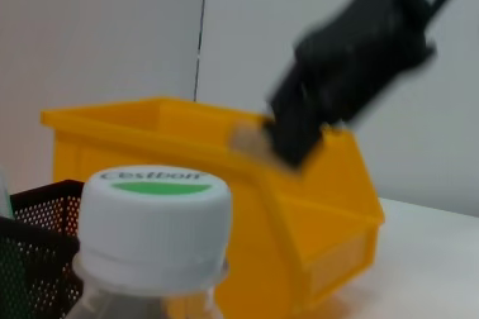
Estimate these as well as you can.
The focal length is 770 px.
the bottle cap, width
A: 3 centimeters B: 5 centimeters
A
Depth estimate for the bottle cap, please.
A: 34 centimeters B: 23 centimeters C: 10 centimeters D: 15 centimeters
D
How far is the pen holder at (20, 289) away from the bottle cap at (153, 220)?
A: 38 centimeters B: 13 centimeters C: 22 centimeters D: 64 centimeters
C
